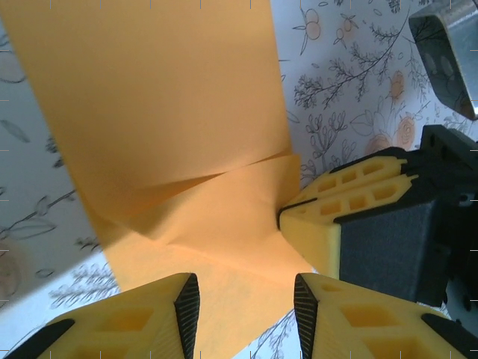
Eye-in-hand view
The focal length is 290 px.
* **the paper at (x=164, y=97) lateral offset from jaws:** 3.2 cm to the left
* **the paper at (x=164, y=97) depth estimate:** 11.3 cm
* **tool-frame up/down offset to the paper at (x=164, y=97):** 5.1 cm up
